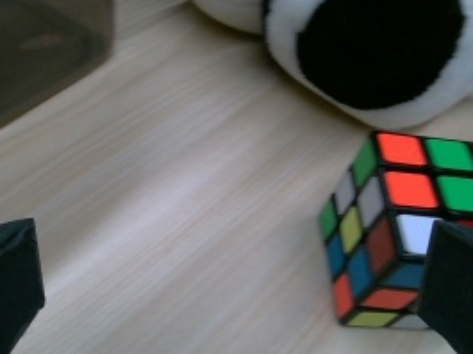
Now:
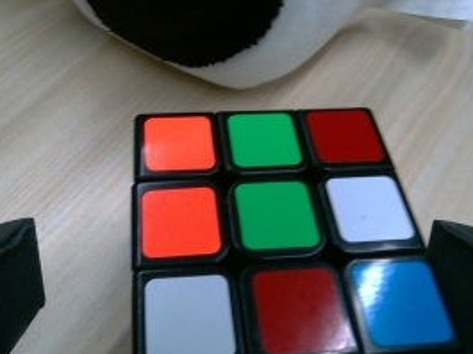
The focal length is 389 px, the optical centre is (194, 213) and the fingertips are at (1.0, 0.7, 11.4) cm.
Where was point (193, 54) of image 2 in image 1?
[366, 100]
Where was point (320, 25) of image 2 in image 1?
[456, 94]
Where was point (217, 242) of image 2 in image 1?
[435, 202]
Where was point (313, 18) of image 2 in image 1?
[455, 88]
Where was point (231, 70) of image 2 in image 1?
[386, 115]
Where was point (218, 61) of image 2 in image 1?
[380, 108]
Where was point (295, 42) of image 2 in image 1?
[437, 102]
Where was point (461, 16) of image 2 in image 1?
out of view
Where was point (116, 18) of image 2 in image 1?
[316, 71]
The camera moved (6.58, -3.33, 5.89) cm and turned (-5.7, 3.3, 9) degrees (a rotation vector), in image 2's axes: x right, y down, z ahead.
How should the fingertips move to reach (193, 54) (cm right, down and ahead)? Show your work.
Same point in image 1: (366, 100)
Lens distortion: small
With the camera's turn undone = (366, 100) rotated by (5.7, -3.3, -9) degrees = (323, 35)
Parallax in x = 323 − 193 = 130 px
Pixels from centre = 323 − 194 = 129 px
Depth = (focal length × move right − pixels from centre × move ahead) / parallax = (389 × 6.58 − 129 × 5.89) / 130 = (2559.62 − 759.81) / 130 = 1799.81 / 130 = 13.8 cm
Right of the camera = (x − centre x) × depth / focal length = (193 − 194) × 13.8 / 389 = 0.0 cm
Down from the camera = (y − centre y) × depth / focal length = (54 − 213) × 13.8 / 389 = -5.6 cm
From the fingertips = (right, down, depth) − fingertips = (0.0, -5.6, 13.8) − (1.0, 0.7, 11.4) = (-1.0, -6.3, 2.4) cm
Between the fingers? no
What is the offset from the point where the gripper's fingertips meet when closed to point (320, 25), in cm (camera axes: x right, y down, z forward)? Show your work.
Same point in image 1: (456, 94)
Lens distortion: small
With the camera's turn undone = (456, 94) rotated by (5.7, -3.3, -9) degrees = (410, 17)
Parallax in x = 410 − 320 = 90 px
Pixels from centre = 410 − 194 = 216 px
Depth = (focal length × move right − pixels from centre × move ahead) / parallax = (389 × 6.58 − 216 × 5.89) / 90 = (2559.62 − 1272.24) / 90 = 1287.38 / 90 = 14.3 cm
Right of the camera = (x − centre x) × depth / focal length = (320 − 194) × 14.3 / 389 = 4.6 cm
Down from the camera = (y − centre y) × depth / focal length = (25 − 213) × 14.3 / 389 = -6.9 cm
From the fingertips = (right, down, depth) − fingertips = (4.6, -6.9, 14.3) − (1.0, 0.7, 11.4) = (3.6, -7.6, 2.9) cm
Between the fingers? no
